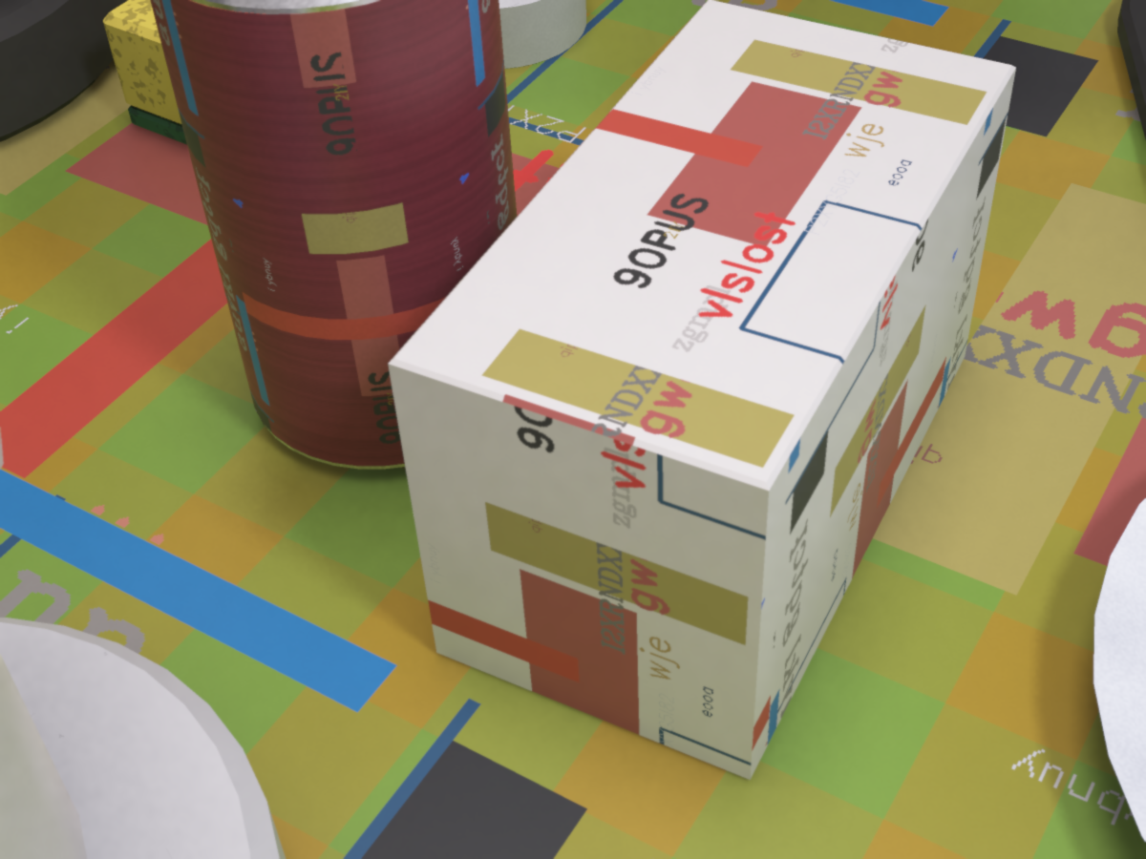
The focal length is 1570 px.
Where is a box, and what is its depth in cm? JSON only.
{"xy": [701, 373], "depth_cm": 25.5}
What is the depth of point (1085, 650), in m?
0.311
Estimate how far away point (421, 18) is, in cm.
27.9
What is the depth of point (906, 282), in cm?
28.3
